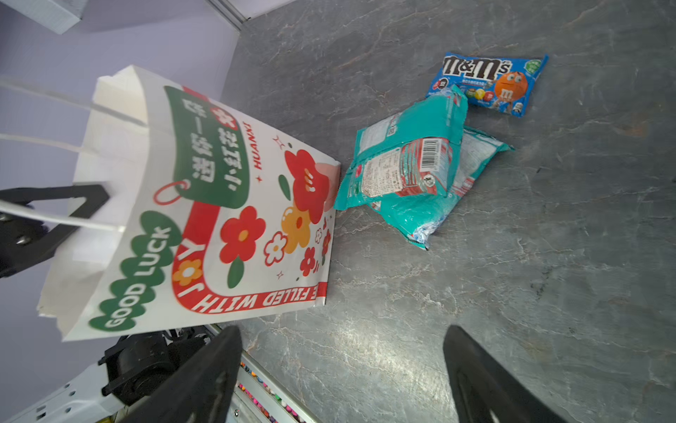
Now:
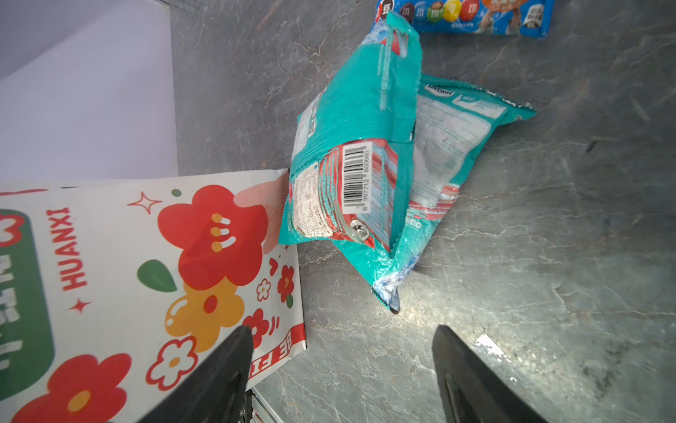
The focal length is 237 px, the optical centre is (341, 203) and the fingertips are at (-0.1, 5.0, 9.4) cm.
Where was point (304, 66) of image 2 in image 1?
[370, 101]
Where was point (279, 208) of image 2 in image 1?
[336, 185]
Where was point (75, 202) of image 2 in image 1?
[252, 124]
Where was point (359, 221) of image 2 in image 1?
[431, 175]
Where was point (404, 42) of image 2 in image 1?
[459, 100]
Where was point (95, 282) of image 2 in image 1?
[264, 170]
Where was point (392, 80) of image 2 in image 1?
[452, 114]
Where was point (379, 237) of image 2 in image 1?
[442, 184]
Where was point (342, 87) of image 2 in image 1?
[420, 112]
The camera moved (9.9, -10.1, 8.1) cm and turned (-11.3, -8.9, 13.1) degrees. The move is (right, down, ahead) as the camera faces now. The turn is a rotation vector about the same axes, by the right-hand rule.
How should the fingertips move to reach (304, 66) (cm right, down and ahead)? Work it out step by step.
Match in image 1: (370, 101)
Lens distortion: small
Corrected for the turn = (370, 101) rotated by (11.3, 8.9, -13.1) degrees = (380, 27)
Disparity in x = 380 - 304 = 76 px
Pixels from centre = 380 - 341 = 39 px
Depth = (focal length * move right - pixels from centre * move ahead) / disparity = (237 * 9.9 - 39 * 8.1) / 76 = (2346.3 - 315.9) / 76 = 2030.4 / 76 = 26.7 cm
Right of the camera ≈ -4.3 cm
Down from the camera ≈ -14.4 cm
Offset = (right, down, depth) - fingertips = (-4.3, -14.4, 26.7) - (-0.1, 5.0, 9.4) = (-4.2, -19.4, 17.3) cm
Would the fingertips close on that exact spot? no
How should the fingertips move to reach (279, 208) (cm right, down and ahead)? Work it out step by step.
Match in image 1: (336, 185)
Lens distortion: small
Corrected for the turn = (336, 185) rotated by (11.3, 8.9, -13.1) degrees = (364, 134)
Disparity in x = 364 - 279 = 85 px
Pixels from centre = 364 - 341 = 23 px
Depth = (focal length * move right - pixels from centre * move ahead) / disparity = (237 * 9.9 - 23 * 8.1) / 85 = (2346.3 - 186.3) / 85 = 2160 / 85 = 25.4 cm
Right of the camera = (x - centre x) * depth / focal length = (279 - 341) * 25.4 / 237 = -6.6 cm
Down from the camera = (y - centre y) * depth / focal length = (208 - 203) * 25.4 / 237 = 0.5 cm
Offset = (right, down, depth) - fingertips = (-6.6, 0.5, 25.4) - (-0.1, 5.0, 9.4) = (-6.5, -4.5, 16.0) cm
Would the fingertips close on that exact spot? no
